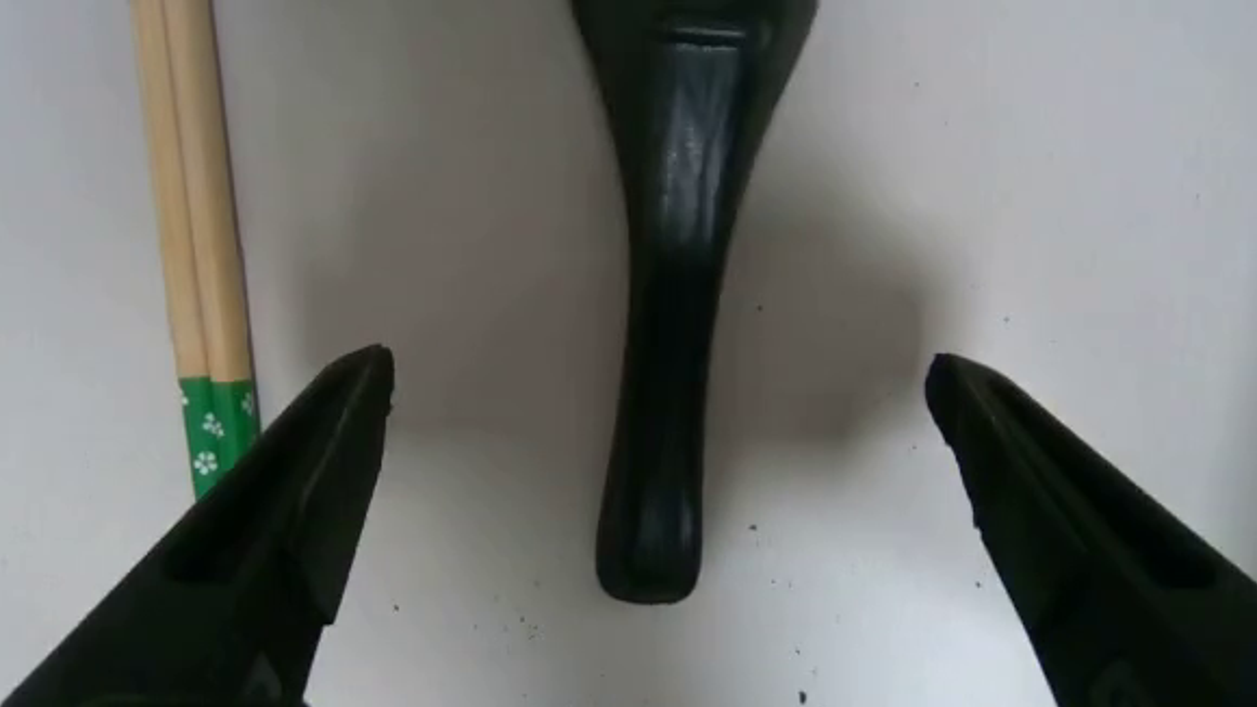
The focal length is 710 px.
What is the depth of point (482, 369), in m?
0.147
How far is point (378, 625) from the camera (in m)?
0.155
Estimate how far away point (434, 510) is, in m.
0.152
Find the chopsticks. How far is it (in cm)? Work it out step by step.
Pixel: (193, 220)
Edges: (160, 247), (238, 238)
Apparent size = sqrt((238 - 160)^2 + (247 - 238)^2) = 79 px
Physical size: about 1.5 cm
Depth = focal length * physical size / apparent size = 710 * 1.5 / 79 = 13.5 cm
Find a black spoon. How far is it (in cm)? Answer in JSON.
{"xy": [670, 220], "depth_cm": 12.7}
